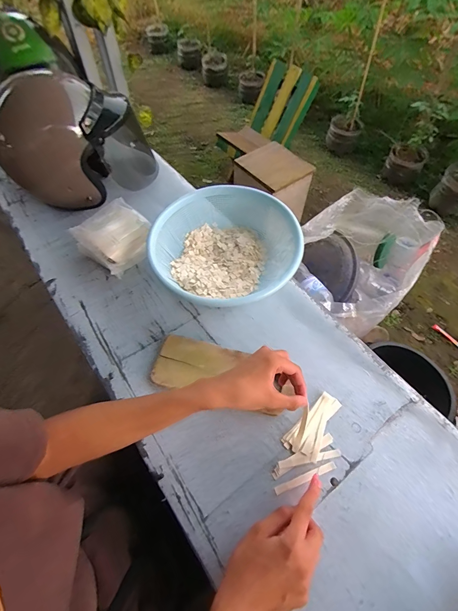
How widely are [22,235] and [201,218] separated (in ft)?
1.397

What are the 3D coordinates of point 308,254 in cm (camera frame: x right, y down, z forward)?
(22.6, -14.5, 87.3)

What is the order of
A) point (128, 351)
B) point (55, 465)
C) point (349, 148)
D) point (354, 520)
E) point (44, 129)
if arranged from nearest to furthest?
point (55, 465) → point (354, 520) → point (128, 351) → point (44, 129) → point (349, 148)

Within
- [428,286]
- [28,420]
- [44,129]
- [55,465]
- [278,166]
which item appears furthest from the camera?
[428,286]

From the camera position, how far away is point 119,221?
612 millimetres

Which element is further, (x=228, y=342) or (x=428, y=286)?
(x=428, y=286)

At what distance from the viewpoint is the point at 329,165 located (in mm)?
2434

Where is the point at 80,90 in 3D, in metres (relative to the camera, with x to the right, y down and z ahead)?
(-0.341, -0.492, 0.699)

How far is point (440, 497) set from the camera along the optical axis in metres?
0.423

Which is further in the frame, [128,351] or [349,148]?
[349,148]

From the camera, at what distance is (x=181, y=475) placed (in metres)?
0.443

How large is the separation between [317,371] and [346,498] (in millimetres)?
185

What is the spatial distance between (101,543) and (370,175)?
268.9 cm

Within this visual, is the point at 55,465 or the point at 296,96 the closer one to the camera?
the point at 55,465

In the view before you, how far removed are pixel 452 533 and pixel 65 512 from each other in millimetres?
484

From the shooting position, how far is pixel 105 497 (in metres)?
0.480

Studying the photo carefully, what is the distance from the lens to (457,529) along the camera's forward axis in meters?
0.403

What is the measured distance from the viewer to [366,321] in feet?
2.360

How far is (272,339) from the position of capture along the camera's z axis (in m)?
0.567

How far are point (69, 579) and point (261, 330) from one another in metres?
0.415

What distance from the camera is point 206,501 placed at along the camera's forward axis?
16.79 inches

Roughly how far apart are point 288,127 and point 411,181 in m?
0.998

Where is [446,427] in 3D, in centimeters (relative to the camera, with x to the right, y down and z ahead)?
(33.8, 19.0, 47.4)
